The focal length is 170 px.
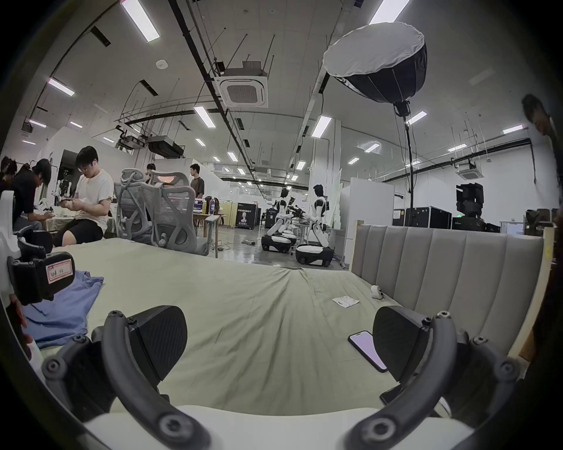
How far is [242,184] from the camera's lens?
23.459 feet

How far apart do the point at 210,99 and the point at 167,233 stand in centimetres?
467.3

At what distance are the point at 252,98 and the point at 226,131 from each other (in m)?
3.584

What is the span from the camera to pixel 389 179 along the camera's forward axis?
21.538ft

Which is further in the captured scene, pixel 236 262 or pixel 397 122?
pixel 397 122

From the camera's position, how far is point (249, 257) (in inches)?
119.37

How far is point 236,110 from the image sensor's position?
16.860ft

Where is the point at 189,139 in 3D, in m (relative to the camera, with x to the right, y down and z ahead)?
(-4.051, -3.784, 5.973)

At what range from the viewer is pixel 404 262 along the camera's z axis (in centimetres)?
60.5

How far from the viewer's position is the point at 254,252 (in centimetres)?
354.5

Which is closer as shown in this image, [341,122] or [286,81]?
[286,81]

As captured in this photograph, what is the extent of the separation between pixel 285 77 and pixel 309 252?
4463 millimetres

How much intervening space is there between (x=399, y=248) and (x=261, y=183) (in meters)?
6.819

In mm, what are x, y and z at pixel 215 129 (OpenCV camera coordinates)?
(-2648, -3821, 5635)

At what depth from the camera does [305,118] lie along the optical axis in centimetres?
451.4

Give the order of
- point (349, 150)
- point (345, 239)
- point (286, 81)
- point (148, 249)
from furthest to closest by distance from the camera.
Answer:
point (349, 150) → point (286, 81) → point (345, 239) → point (148, 249)

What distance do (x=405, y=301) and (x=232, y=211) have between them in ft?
22.317

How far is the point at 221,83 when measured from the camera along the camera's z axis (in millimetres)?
2264

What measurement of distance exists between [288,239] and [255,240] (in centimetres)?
120.3

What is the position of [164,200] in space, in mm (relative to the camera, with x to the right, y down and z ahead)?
(-818, -173, 976)

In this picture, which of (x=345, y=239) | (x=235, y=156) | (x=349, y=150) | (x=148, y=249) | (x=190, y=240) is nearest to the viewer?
(x=148, y=249)

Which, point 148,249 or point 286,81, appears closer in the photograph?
point 148,249

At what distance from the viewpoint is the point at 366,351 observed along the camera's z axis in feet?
1.039
